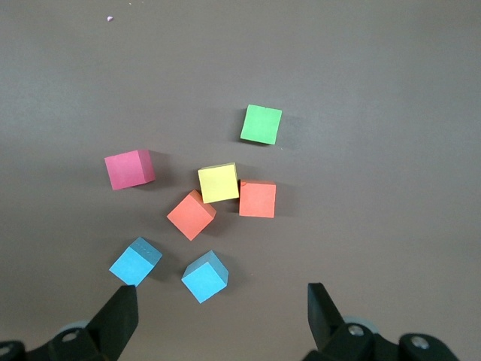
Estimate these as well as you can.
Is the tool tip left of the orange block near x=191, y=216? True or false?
false
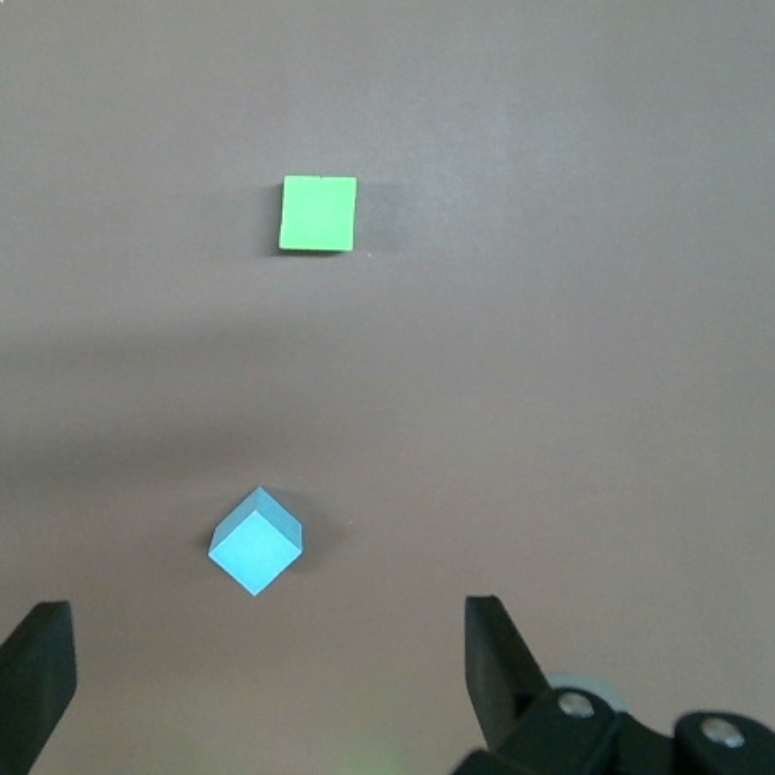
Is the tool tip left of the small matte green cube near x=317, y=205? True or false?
true
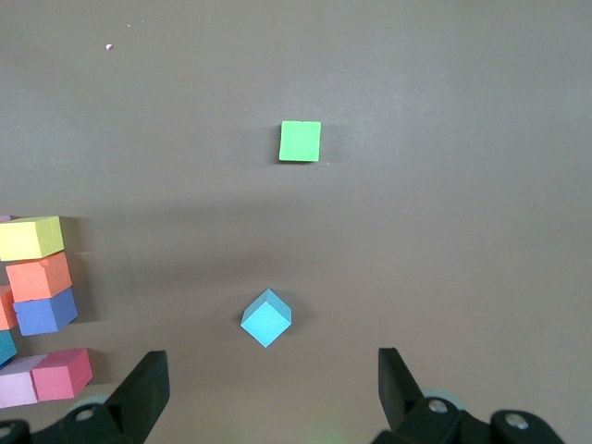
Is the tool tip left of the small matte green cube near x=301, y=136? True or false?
true
